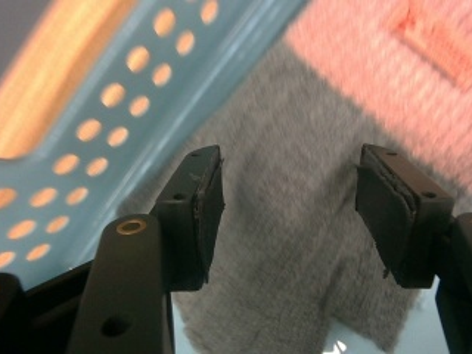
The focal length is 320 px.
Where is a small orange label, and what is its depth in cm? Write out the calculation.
Position in the image: (455, 55)
Opposite edges: (426, 57), (451, 26)
Span in the image = sqrt((451 - 426)**2 + (57 - 26)**2) = 40 px
Real span ~ 1.6 cm
Distance = focal length * real span / span in the image = 320 * 1.6 / 40 = 12.8 cm
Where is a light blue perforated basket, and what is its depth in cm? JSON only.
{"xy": [21, 239], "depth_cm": 11.9}
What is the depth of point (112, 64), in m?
0.102
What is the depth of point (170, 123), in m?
0.142
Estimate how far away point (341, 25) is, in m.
0.139
